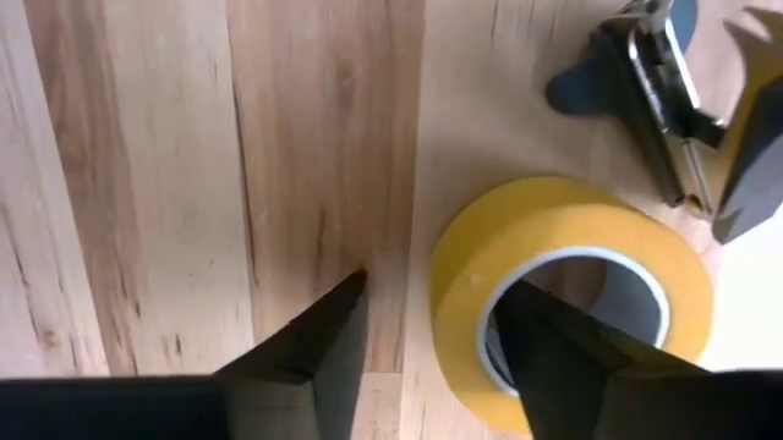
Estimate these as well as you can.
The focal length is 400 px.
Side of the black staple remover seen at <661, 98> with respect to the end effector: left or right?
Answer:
right
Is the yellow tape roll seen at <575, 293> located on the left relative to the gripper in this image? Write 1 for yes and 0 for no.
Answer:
0
